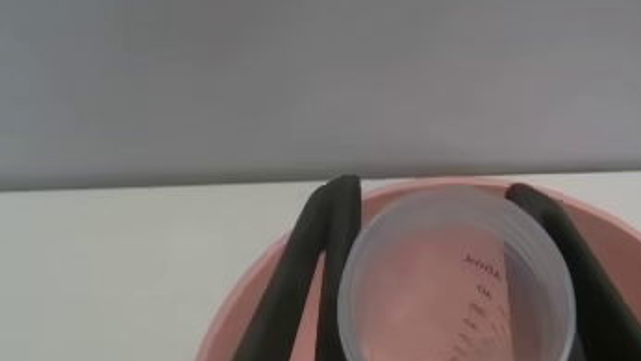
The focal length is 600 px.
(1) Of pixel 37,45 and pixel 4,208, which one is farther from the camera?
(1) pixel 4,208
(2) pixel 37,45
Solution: (1)
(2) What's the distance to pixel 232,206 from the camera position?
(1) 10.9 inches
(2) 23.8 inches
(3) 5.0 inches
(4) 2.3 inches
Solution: (1)
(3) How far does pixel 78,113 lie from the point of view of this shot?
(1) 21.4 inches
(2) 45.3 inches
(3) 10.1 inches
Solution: (3)
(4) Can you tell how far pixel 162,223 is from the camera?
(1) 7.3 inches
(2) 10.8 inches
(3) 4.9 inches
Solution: (2)
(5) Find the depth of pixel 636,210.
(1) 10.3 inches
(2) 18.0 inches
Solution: (1)
